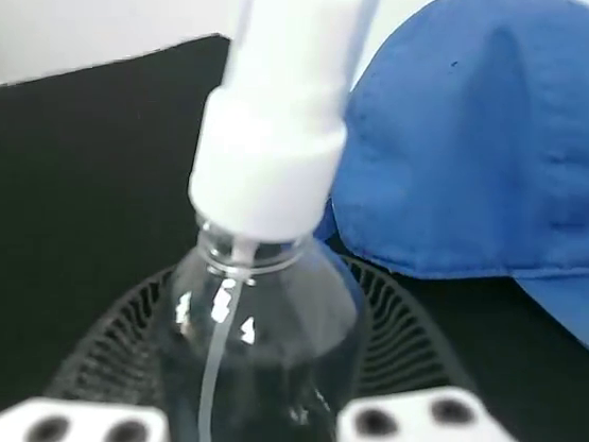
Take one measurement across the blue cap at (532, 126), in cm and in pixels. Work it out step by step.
Physical span ~ 12.6 cm
Edge pixels: (479, 277), (577, 2)
Apparent span = sqrt((577 - 479)**2 + (277 - 2)**2) = 292 px
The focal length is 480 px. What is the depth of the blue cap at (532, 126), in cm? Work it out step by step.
Distance from the camera = focal length * physical span / apparent span = 480 * 12.6 / 292 = 20.7 cm
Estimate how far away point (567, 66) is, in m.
0.19
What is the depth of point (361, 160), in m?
0.24
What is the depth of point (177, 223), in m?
0.24
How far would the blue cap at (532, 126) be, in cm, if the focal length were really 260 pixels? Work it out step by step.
Distance from the camera = focal length * physical span / apparent span = 260 * 12.6 / 292 = 11.2 cm
